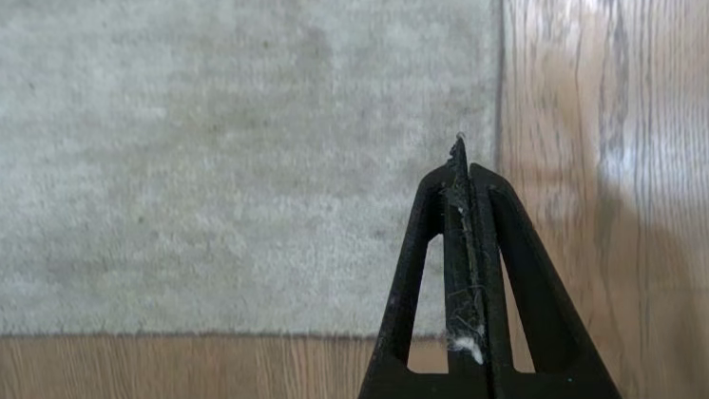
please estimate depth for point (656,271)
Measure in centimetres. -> About 56.1 centimetres.
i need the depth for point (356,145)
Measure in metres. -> About 0.573 metres.
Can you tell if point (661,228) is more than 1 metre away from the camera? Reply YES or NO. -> NO.
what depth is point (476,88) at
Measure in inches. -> About 21.9 inches.
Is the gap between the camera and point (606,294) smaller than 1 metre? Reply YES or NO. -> YES.
